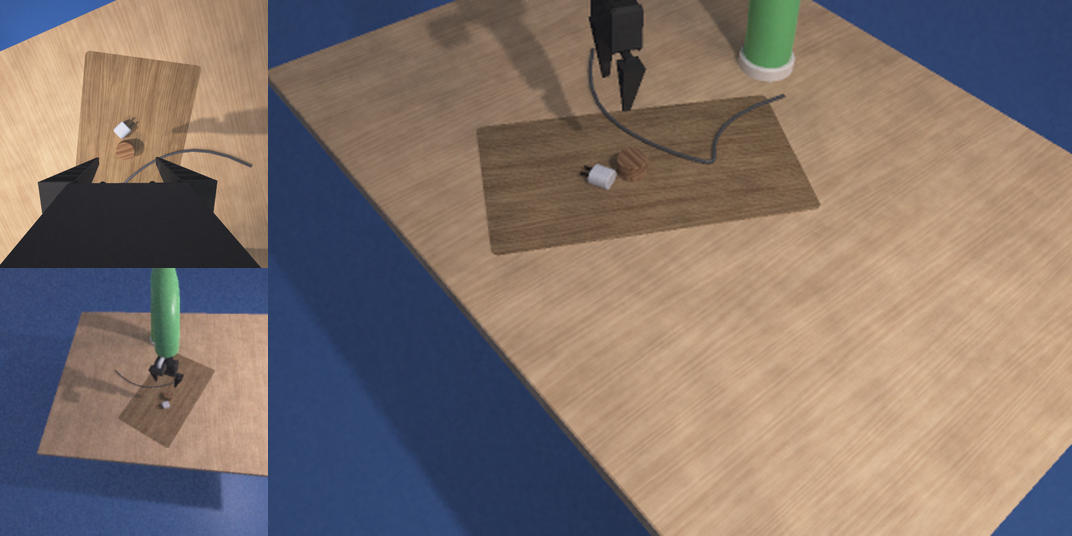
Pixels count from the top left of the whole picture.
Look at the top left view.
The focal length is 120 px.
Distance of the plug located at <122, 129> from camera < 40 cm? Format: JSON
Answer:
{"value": true}
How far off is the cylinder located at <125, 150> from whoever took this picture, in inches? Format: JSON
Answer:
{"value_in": 10.8}
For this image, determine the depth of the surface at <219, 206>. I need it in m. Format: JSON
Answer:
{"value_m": 0.328}
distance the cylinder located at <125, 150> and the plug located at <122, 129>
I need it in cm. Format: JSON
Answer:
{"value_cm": 4.6}
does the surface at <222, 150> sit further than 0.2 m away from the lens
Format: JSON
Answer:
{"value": true}
